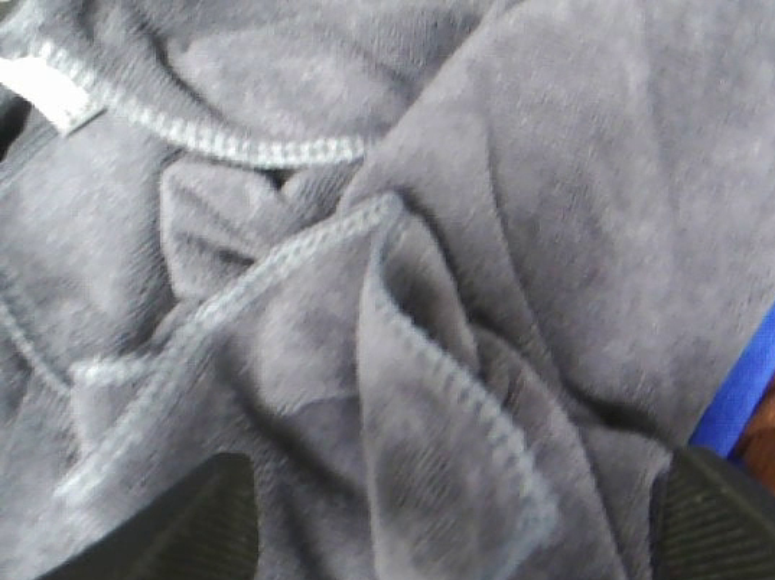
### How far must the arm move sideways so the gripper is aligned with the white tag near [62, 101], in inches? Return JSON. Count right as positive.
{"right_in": -3.6}

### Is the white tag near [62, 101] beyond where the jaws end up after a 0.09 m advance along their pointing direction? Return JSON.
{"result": false}

